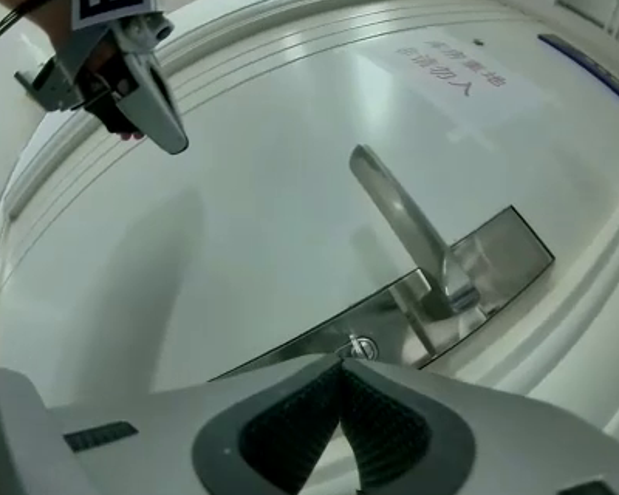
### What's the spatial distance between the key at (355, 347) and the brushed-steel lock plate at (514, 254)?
Close to 6 in.

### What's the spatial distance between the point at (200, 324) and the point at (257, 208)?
Close to 5 in.

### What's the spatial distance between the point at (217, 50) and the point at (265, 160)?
Close to 21 in.

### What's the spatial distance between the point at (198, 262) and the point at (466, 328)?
Close to 10 in.

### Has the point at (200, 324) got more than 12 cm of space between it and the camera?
yes

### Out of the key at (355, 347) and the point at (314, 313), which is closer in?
Should be the key at (355, 347).

